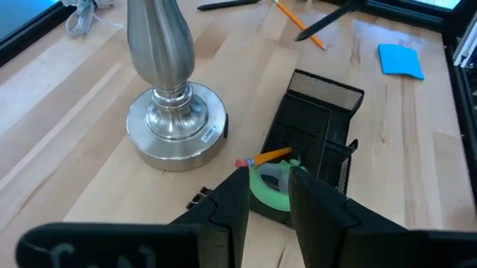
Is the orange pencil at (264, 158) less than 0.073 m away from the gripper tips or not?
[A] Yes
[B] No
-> [B] No
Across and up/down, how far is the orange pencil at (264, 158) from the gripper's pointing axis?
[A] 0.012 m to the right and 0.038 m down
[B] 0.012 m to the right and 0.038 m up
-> [A] 0.012 m to the right and 0.038 m down
